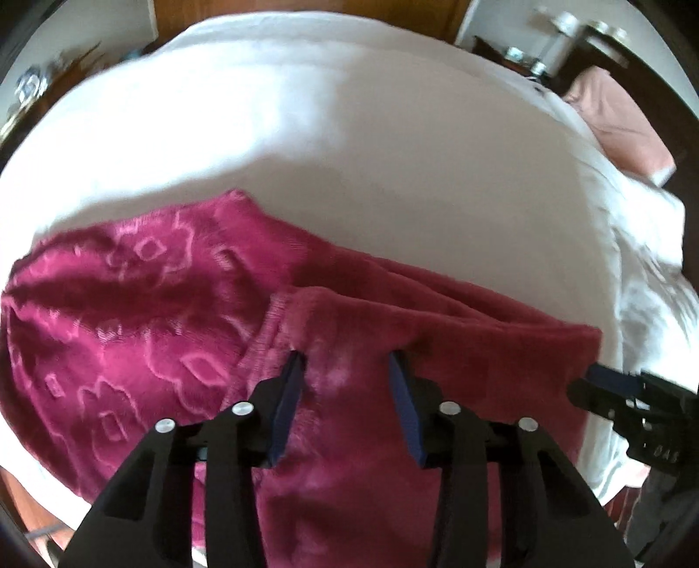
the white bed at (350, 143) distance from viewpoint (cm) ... 26.3
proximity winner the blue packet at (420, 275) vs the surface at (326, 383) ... Not found.
